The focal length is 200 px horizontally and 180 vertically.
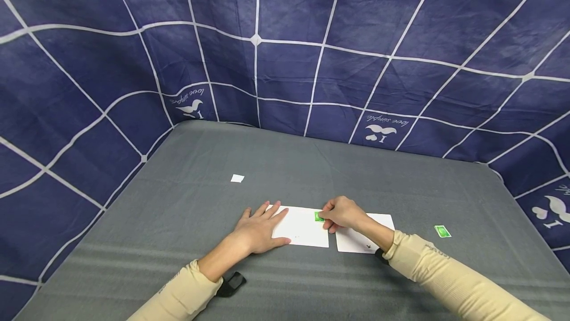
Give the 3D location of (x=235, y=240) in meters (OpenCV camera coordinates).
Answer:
(-0.085, 0.141, 0.327)

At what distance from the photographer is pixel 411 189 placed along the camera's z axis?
0.551m

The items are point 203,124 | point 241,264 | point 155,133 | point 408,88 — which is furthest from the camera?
point 203,124

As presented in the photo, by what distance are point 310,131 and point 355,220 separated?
0.369 meters

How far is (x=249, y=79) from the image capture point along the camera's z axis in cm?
51.5

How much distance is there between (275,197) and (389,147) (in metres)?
0.426

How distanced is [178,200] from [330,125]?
47.3 centimetres

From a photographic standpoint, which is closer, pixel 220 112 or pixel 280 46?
pixel 280 46

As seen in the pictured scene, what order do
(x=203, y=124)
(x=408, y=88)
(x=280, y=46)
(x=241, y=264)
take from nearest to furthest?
(x=241, y=264) < (x=280, y=46) < (x=408, y=88) < (x=203, y=124)

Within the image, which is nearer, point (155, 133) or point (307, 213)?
point (307, 213)

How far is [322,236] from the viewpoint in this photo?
17.31 inches

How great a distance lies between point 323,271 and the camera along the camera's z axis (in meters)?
0.393

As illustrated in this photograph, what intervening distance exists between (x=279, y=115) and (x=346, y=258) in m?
0.441

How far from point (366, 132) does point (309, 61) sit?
29.2 cm

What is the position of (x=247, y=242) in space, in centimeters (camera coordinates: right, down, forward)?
(-6.7, 14.6, 33.1)

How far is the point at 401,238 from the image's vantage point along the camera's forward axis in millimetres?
314

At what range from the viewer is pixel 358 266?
40.7cm

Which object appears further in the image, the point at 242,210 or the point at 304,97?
the point at 304,97

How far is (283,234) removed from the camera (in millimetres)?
431

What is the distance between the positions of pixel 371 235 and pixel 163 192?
1.480 feet

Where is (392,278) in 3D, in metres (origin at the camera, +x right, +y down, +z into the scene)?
(0.203, 0.256, 0.401)

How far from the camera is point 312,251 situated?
0.418m

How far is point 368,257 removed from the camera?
0.423 m
